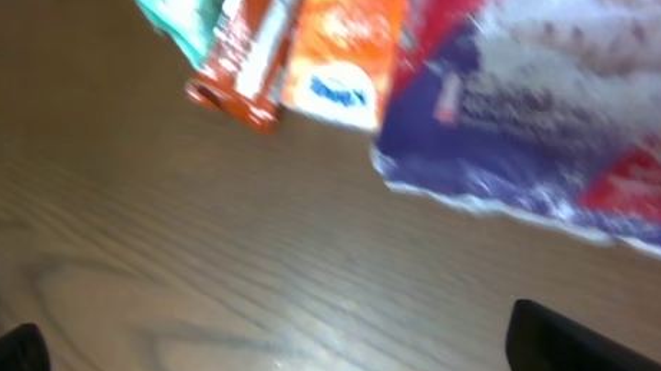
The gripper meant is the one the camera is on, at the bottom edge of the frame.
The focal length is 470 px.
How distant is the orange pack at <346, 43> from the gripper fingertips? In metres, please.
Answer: 0.152
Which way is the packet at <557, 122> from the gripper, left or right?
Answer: right
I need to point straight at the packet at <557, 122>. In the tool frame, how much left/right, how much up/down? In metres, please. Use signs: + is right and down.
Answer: 0.092, -0.028
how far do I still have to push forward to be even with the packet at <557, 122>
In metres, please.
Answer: 0.069
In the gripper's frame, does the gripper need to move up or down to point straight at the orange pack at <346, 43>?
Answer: up
